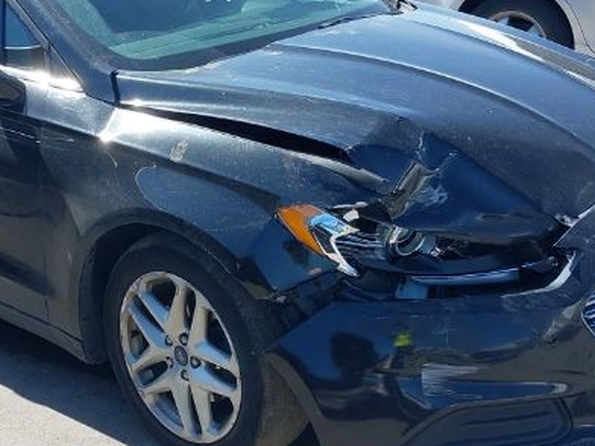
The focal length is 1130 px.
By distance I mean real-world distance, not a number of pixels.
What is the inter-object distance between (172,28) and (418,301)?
1.49 m

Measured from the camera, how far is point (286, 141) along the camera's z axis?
3232mm

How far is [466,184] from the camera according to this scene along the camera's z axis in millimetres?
3199

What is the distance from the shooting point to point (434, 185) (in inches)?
125

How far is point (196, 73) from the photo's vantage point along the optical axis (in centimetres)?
361

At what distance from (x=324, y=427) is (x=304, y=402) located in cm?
8

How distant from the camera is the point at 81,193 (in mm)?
3505

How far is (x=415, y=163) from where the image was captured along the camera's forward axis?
320 centimetres

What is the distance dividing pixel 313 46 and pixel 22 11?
100 cm

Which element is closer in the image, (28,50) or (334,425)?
(334,425)

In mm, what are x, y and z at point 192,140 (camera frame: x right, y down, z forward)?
(-311, -244, 3323)

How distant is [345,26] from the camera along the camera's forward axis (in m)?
4.24

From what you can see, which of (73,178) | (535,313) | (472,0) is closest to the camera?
(535,313)

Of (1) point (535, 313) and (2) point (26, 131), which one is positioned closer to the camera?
(1) point (535, 313)

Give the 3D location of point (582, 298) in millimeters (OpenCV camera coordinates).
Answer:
(736, 196, 3046)

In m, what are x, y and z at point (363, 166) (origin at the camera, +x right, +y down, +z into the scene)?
(0.18, -0.16, 3.15)

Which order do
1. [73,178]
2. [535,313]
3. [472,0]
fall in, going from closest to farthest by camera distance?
[535,313] < [73,178] < [472,0]

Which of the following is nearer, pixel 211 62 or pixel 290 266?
pixel 290 266

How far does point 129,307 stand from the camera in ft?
11.5

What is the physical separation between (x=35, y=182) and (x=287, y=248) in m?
1.03

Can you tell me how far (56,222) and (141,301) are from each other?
0.41m

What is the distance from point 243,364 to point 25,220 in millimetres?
1004

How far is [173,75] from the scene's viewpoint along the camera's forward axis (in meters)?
3.58
